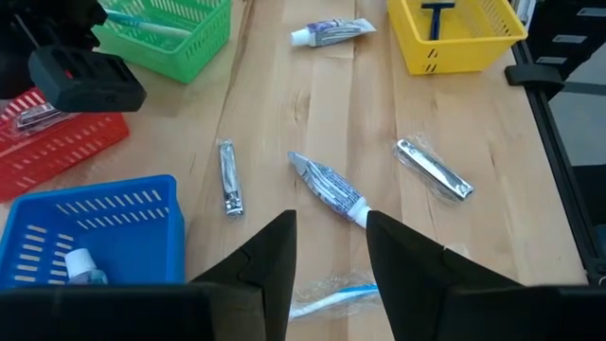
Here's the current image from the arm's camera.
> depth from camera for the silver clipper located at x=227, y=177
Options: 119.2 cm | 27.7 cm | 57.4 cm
27.7 cm
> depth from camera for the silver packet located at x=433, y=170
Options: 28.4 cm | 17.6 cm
28.4 cm
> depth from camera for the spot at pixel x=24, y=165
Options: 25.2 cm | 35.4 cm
25.2 cm
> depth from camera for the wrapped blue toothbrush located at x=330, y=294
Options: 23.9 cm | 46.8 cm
23.9 cm
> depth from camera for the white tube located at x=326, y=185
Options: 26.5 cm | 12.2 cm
26.5 cm
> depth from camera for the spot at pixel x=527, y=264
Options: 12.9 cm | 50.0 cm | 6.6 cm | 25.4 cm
25.4 cm
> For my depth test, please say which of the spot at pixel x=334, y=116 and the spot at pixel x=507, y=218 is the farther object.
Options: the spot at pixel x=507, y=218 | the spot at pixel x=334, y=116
the spot at pixel x=334, y=116
